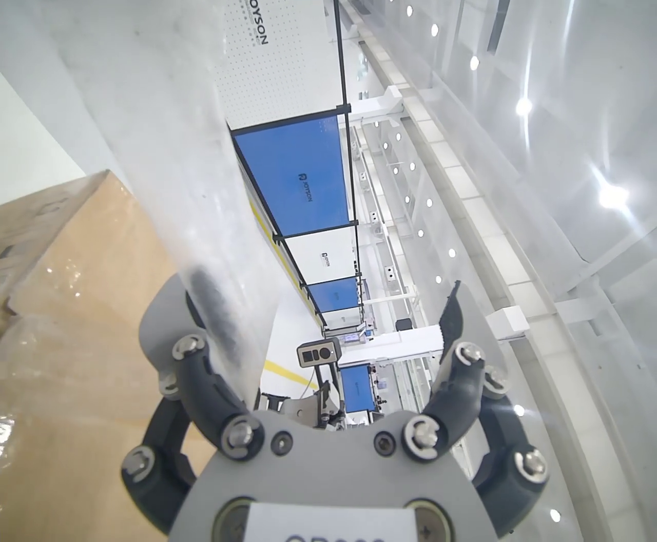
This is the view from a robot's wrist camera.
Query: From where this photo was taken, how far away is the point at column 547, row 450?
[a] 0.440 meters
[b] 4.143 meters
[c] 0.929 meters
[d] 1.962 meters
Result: b
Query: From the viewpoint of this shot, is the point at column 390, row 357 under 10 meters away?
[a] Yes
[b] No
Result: a
